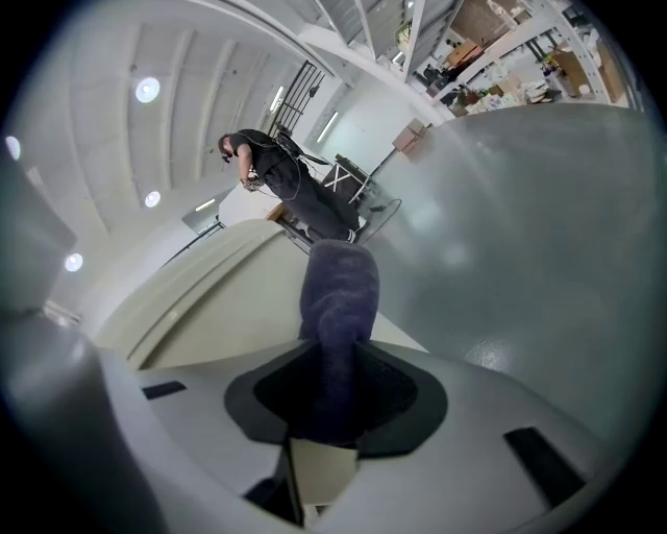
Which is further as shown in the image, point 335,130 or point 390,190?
point 335,130

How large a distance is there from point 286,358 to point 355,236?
1332mm

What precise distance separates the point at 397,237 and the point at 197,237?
649.6 cm

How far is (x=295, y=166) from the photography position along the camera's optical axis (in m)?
1.11

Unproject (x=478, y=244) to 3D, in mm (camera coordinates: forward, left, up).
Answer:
(325, -379, 44)

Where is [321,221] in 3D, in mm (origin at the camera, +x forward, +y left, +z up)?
(1238, 102, 319)

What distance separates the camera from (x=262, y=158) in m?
1.07

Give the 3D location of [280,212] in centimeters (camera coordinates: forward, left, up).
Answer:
(140.1, 50.1, 46.2)

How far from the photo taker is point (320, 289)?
11.8 centimetres

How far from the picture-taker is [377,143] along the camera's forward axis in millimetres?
4187

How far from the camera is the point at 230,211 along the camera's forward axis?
14.596 ft

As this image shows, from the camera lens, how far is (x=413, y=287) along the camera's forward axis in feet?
1.53

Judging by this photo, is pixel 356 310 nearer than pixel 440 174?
Yes

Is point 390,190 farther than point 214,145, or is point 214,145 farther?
point 214,145

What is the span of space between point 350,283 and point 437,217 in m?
0.64

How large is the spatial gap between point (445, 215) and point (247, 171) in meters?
1.38

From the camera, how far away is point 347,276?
4.67 inches

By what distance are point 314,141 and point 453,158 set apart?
5190mm

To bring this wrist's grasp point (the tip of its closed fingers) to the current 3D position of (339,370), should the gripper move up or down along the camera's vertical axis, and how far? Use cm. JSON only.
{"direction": "down", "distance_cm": 2.1}

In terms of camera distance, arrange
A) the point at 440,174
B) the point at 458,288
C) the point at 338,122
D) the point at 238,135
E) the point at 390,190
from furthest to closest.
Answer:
the point at 338,122 → the point at 390,190 → the point at 238,135 → the point at 440,174 → the point at 458,288

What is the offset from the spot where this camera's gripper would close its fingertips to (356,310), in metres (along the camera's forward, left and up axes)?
(0.001, -0.023, 0.019)

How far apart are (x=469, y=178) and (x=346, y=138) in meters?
5.29

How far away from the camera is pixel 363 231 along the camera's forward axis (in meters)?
1.41

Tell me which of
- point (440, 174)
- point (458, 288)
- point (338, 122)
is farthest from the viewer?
point (338, 122)

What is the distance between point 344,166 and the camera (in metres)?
2.26

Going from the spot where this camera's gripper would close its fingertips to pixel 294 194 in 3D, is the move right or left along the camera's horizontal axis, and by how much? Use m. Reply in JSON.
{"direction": "left", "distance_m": 0.303}

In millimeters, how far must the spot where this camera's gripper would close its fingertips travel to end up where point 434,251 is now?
511
